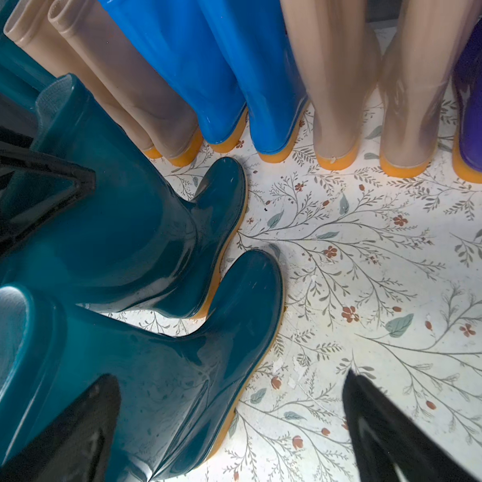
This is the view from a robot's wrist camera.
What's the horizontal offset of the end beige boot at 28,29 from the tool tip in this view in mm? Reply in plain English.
Should be 251mm to the left.
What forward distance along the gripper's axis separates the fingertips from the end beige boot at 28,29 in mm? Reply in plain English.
Still 330mm.
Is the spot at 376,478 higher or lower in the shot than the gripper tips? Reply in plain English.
The spot at 376,478 is lower in the shot.
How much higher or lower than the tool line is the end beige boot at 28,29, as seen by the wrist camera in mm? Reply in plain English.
Target offset 151mm up.
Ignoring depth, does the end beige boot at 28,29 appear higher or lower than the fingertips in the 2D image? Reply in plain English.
In the 2D image, the end beige boot at 28,29 appears higher than the fingertips.
